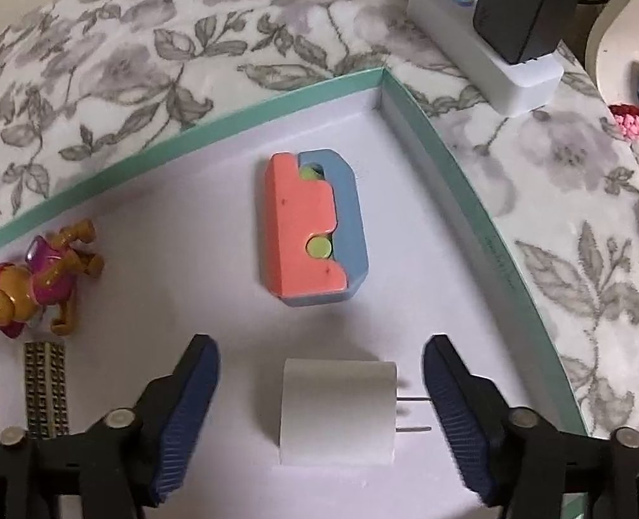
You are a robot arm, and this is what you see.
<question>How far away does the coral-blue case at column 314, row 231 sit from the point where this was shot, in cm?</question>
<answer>16.3cm</answer>
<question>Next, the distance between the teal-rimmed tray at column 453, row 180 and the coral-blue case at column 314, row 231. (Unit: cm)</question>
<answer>6.7cm</answer>
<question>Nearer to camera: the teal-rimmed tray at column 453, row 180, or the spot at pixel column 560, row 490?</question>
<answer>the spot at pixel column 560, row 490</answer>
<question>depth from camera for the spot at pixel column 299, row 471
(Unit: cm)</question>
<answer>15.0cm</answer>
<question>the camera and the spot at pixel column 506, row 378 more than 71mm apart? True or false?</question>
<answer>true</answer>
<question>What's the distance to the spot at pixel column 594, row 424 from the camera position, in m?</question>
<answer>0.143m</answer>
